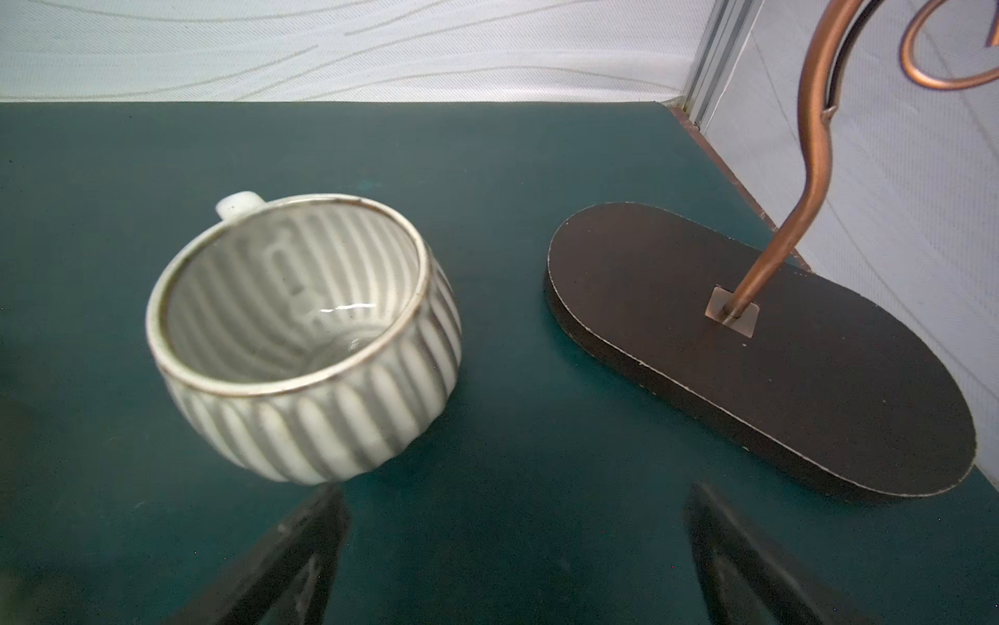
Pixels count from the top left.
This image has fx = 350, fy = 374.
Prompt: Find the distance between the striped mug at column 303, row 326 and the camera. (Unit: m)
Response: 0.171 meters

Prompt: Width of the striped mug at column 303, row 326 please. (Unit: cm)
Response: 10.5 centimeters

